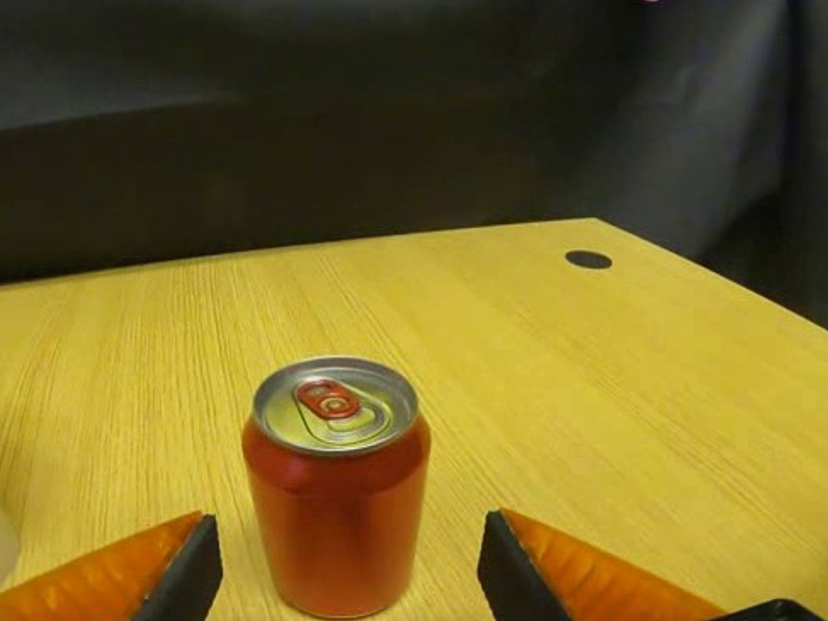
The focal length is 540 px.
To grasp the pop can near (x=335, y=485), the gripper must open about 53mm.
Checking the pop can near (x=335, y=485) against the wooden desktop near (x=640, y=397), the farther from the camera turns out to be the wooden desktop.
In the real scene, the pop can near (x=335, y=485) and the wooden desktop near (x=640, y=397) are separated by 265mm, point to point.
